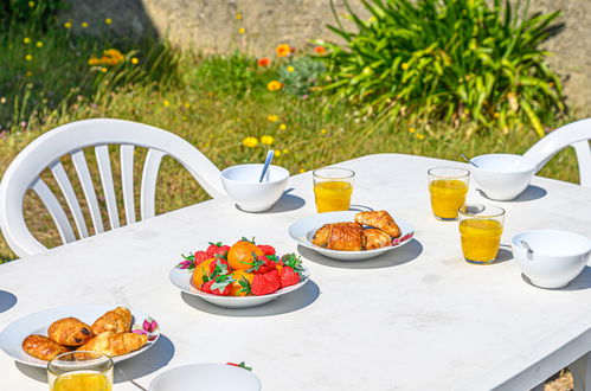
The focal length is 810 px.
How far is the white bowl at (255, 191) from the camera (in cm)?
193.8
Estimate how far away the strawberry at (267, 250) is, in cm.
153.1
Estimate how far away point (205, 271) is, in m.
1.459
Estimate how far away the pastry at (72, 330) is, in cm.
124.0
